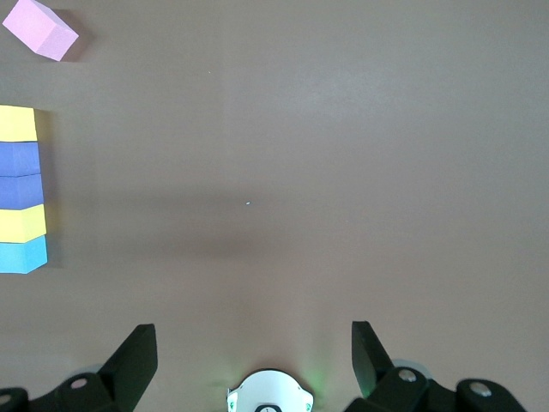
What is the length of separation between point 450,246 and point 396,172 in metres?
0.188

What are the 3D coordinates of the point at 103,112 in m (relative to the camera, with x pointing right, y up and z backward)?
(-0.321, 0.175, -0.610)

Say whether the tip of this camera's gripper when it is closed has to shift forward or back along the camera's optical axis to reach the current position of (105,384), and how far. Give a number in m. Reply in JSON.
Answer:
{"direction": "back", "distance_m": 0.052}

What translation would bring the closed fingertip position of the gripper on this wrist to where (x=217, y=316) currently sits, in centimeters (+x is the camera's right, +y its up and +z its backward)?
(-11.4, -16.9, -53.3)

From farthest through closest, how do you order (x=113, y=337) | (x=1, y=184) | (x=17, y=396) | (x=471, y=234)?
(x=113, y=337) → (x=471, y=234) → (x=1, y=184) → (x=17, y=396)

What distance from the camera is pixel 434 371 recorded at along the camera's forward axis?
0.718m

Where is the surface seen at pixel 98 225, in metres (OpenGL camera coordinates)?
(-0.356, -0.036, -0.658)

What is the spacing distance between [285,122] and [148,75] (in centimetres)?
26.0

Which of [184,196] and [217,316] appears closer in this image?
[184,196]

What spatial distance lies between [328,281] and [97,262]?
47.5 centimetres

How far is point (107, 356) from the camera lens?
0.725 m

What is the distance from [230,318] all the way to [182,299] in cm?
10.8

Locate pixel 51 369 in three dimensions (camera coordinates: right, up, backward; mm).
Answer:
(-505, -363, -736)

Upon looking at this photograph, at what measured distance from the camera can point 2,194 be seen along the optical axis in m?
0.580

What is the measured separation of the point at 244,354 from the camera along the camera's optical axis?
2.350 ft

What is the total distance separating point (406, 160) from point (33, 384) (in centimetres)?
94.0

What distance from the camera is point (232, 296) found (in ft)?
2.253

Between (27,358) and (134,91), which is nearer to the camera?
(134,91)

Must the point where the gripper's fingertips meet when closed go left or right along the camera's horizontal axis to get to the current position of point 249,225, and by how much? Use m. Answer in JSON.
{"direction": "left", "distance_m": 0.043}

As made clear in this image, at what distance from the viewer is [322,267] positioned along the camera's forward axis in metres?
0.669

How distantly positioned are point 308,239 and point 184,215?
24.9 centimetres

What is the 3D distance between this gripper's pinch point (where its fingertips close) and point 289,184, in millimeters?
482

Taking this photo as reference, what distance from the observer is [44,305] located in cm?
70.0

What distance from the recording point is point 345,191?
63.4cm

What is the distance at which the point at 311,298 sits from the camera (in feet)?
2.246

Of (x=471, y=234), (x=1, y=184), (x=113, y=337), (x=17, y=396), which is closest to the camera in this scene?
(x=17, y=396)
